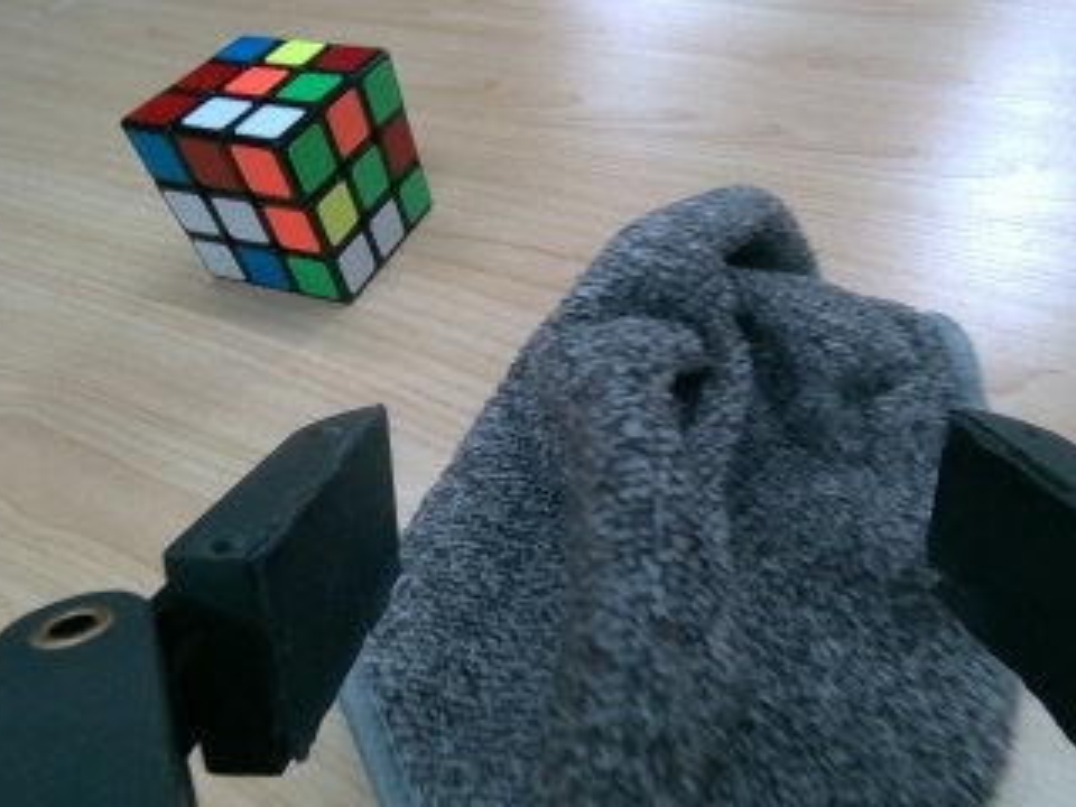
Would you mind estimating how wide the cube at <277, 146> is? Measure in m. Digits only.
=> 0.078
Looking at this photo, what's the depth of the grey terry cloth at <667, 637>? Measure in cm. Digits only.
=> 9.9
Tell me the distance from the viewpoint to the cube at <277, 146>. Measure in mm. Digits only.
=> 194
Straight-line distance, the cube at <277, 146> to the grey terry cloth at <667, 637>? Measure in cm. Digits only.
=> 16.8
